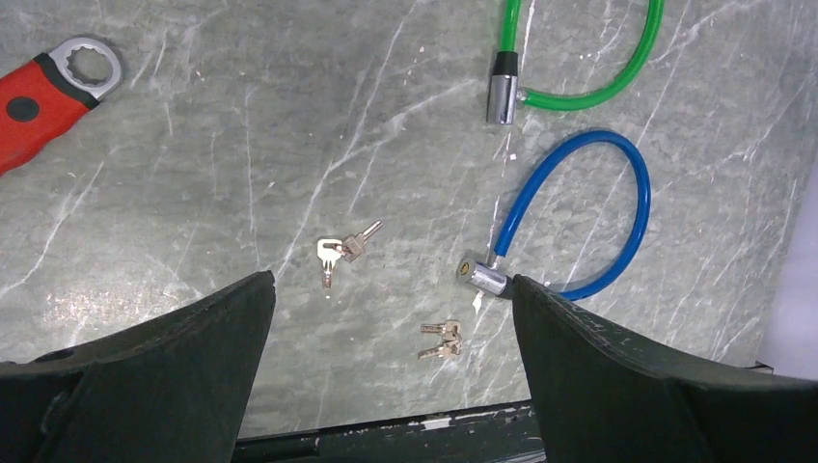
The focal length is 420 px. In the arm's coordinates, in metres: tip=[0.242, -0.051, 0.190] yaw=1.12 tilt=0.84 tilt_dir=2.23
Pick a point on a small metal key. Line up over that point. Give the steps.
Small metal key: at (328, 245)
Spot straight below the gripper: (290, 221)
Error right in the picture ≈ 0.028 m
Error up in the picture ≈ -0.020 m
Picture right, in the arm's axes = (cos(yaw), sin(yaw)) = (cos(1.12), sin(1.12)) = (0.436, 0.900)
Picture up, in the arm's axes = (-sin(yaw), cos(yaw)) = (-0.900, 0.436)
Move = error right · picture right + error up · picture up = 0.028 · (0.436, 0.900) + (-0.020) · (-0.900, 0.436) = (0.030, 0.016) m
New position = tip + move = (0.242, -0.051) + (0.030, 0.016) = (0.272, -0.035) m
Distance to move = √(0.030² + 0.016²) = 0.034 m
Lined up before moving (within 0.02 m)? 0.034 ≥ 0.02, so no
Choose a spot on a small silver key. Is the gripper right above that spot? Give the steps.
Small silver key: at (356, 240)
Spot straight below the gripper: (290, 221)
Error right in the picture ≈ 0.051 m
Error up in the picture ≈ -0.018 m
Picture right, in the arm's axes = (cos(yaw), sin(yaw)) = (cos(1.12), sin(1.12)) = (0.436, 0.900)
Picture up, in the arm's axes = (-sin(yaw), cos(yaw)) = (-0.900, 0.436)
Move = error right · picture right + error up · picture up = 0.051 · (0.436, 0.900) + (-0.018) · (-0.900, 0.436) = (0.038, 0.038) m
New position = tip + move = (0.242, -0.051) + (0.038, 0.038) = (0.280, -0.013) m
Distance to move = √(0.038² + 0.038²) = 0.054 m
Lined up (within 0.02 m)? 0.054 ≥ 0.02, so no
